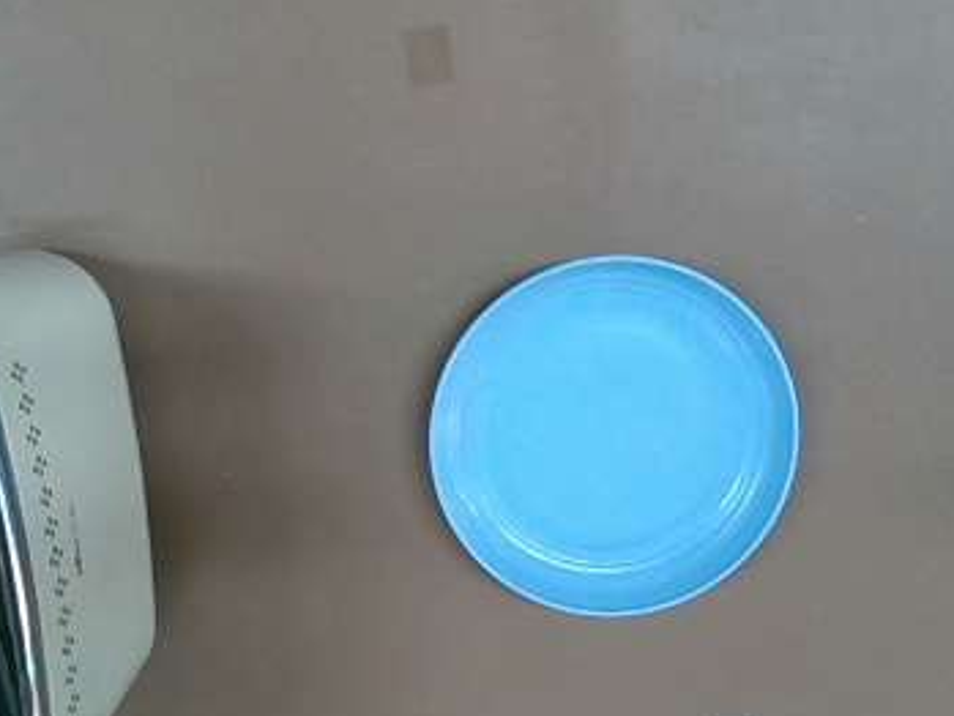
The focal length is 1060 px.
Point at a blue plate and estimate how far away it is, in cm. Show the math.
Pixel: (616, 397)
Edges: (430, 435), (796, 435)
Size in pixels = 796 - 430 = 366 px
Real size ≈ 19.8 cm
Distance = focal length × real size / size in pixels = 1060 × 19.8 / 366 = 57.3 cm
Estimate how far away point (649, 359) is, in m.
0.57
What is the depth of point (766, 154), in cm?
56.7
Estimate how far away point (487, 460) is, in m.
0.58
